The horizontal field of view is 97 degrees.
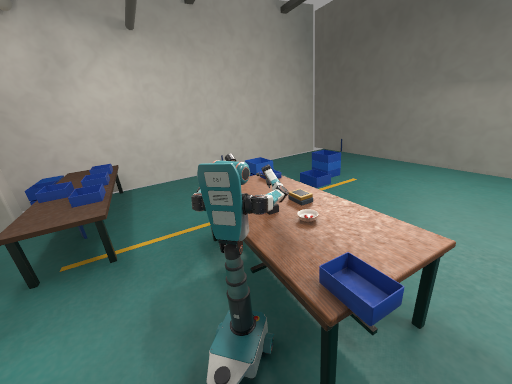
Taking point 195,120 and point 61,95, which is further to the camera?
point 195,120

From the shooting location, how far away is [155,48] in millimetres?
5315

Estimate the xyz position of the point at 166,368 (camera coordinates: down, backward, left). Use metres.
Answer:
(1.274, -1.639, 0.646)

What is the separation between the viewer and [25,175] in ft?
15.955

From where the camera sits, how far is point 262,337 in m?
1.599

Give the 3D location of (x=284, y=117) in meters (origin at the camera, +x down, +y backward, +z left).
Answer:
(-2.441, -7.435, -0.934)

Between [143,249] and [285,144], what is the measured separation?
579.8 cm

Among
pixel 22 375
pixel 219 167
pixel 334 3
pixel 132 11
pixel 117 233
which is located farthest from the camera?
pixel 334 3

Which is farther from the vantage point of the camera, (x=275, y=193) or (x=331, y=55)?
(x=331, y=55)

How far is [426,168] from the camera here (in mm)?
5282

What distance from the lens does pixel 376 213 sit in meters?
1.900

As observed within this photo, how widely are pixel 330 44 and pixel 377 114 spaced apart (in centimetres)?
279.5

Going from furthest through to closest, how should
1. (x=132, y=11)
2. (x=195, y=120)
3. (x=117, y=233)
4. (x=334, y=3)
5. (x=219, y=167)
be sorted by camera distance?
(x=334, y=3) → (x=195, y=120) → (x=132, y=11) → (x=117, y=233) → (x=219, y=167)

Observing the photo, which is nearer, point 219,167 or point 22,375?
point 219,167

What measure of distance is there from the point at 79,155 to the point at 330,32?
7758 millimetres

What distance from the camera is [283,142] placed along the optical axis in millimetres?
7683

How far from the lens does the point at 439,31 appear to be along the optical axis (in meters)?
4.703

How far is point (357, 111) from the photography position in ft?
22.423

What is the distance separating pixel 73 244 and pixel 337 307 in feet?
12.941

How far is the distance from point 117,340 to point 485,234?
13.470ft

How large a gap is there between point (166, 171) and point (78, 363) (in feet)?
16.230

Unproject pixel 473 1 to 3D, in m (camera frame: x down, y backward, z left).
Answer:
(-3.504, -4.174, -4.001)

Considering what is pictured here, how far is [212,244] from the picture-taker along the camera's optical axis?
3.098 meters
